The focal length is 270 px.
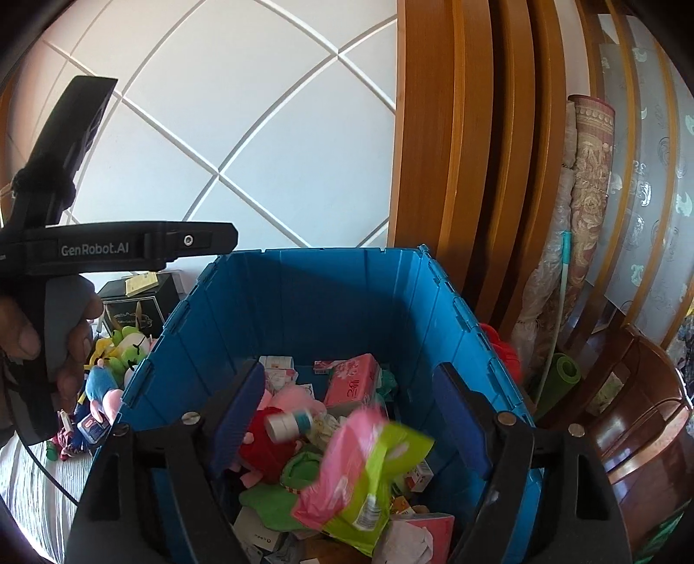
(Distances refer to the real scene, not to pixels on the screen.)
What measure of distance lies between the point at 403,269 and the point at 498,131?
44.2 cm

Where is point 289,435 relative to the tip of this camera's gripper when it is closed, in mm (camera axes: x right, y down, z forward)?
(-77, 154, 189)

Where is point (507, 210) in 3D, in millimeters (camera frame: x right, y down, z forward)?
(416, -215, 577)

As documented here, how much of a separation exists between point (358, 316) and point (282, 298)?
168 mm

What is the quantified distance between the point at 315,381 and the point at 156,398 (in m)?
0.40

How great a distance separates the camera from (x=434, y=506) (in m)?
0.30

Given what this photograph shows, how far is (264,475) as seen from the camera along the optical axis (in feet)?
0.98

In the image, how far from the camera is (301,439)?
382mm

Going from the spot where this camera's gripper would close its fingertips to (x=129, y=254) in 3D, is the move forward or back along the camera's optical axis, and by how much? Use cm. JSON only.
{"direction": "back", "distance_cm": 4.4}

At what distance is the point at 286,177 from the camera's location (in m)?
0.62

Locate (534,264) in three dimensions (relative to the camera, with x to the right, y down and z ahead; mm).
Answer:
(596, -93, 690)

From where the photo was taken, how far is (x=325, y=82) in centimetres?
49.5

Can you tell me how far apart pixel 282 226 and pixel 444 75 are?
1.853 ft

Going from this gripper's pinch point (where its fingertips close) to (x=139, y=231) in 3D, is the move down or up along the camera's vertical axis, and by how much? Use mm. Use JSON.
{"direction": "up", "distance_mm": 63}

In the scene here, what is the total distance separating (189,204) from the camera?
1.969 feet

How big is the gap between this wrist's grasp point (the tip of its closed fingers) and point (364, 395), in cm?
34.4

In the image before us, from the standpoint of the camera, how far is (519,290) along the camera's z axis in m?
0.73

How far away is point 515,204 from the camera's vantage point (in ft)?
1.87

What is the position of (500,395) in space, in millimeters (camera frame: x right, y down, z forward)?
(158, 104, 225)

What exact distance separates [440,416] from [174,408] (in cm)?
36.5

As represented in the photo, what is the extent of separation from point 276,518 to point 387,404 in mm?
349

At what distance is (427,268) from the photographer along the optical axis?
1.497ft

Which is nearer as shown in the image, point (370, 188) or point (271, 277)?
point (271, 277)

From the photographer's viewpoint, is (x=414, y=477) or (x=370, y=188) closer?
(x=414, y=477)

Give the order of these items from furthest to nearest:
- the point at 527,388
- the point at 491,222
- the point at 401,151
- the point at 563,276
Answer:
the point at 527,388
the point at 563,276
the point at 491,222
the point at 401,151

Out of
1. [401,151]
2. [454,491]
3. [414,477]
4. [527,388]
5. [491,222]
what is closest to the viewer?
[454,491]

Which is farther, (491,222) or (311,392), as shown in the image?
(491,222)
